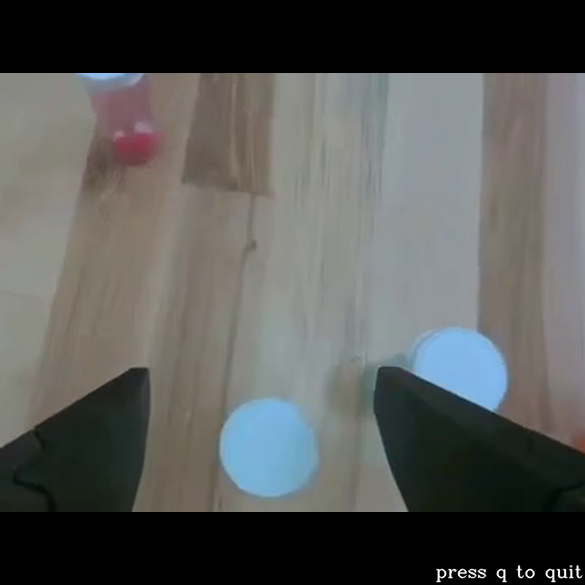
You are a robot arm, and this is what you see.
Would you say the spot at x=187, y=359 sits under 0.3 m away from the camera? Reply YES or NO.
YES

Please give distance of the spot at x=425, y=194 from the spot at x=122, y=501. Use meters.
0.189 m

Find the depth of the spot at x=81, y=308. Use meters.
0.197 m

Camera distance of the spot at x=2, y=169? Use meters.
0.207 m

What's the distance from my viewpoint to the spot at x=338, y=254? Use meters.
0.218 m

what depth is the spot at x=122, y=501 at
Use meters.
0.082 m

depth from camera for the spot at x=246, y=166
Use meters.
0.223 m

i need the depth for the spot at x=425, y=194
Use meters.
0.231 m

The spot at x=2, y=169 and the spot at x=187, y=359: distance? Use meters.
0.120 m

